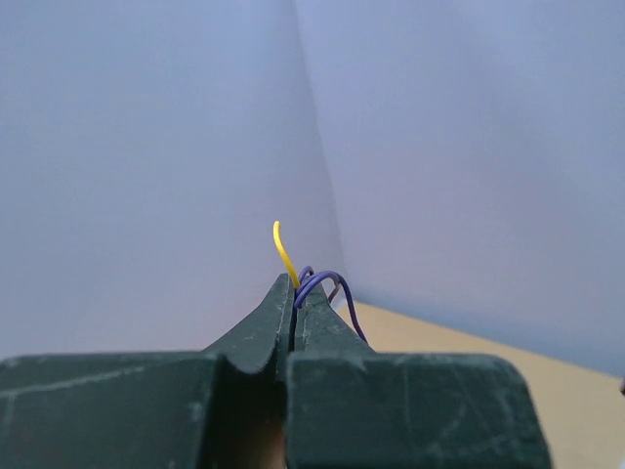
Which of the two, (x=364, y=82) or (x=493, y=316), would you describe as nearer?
(x=364, y=82)

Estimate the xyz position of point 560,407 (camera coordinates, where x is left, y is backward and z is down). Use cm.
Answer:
(-46.0, -71.0, 31.5)

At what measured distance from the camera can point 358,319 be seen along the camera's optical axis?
3.437 feet

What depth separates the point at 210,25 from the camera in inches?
25.24

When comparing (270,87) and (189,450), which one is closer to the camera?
(189,450)

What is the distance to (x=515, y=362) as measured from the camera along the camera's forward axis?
2.695ft

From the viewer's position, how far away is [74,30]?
49.6cm

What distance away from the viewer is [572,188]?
2.141 feet

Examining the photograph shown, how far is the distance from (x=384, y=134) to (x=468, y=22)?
0.260 metres

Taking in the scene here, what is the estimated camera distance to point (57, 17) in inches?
18.90

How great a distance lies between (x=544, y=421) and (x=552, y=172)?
0.452 meters

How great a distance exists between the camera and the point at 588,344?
2.482ft

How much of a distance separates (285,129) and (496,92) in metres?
0.409

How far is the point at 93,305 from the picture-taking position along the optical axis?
1.864 feet

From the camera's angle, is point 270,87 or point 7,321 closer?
point 7,321

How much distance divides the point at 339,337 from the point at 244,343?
2.1 cm

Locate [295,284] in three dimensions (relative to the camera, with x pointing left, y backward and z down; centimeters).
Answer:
(0.7, -12.9, 1.5)
